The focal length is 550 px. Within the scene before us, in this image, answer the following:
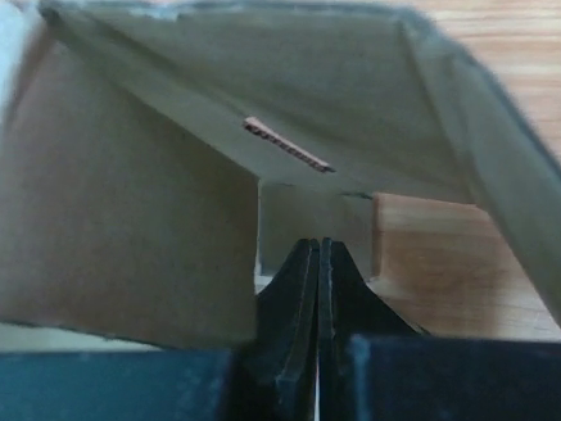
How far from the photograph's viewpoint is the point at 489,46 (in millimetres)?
165

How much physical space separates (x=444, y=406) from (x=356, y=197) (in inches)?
5.51

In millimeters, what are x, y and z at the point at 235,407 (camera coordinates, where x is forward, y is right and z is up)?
(39, -3, -14)

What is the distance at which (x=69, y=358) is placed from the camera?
3.5 cm

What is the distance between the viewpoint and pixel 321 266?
0.12 m

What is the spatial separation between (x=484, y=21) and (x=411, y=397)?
162 millimetres

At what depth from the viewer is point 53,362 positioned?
0.04m

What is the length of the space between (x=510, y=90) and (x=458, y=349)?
0.481 feet

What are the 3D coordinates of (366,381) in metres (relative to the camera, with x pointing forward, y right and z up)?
(0.033, 0.005, -0.010)

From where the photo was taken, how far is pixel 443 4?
17.2 centimetres

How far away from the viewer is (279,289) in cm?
10.7

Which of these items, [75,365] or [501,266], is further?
[501,266]

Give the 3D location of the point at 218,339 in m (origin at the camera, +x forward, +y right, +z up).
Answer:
(0.087, -0.009, -0.020)

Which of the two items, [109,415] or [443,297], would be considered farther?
[443,297]

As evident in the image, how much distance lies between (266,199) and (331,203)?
21mm

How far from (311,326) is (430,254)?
8.4cm

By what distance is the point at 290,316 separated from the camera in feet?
0.31

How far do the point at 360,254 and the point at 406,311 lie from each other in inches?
0.86

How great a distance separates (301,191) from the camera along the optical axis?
0.17 meters

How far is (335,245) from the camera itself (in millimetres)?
143
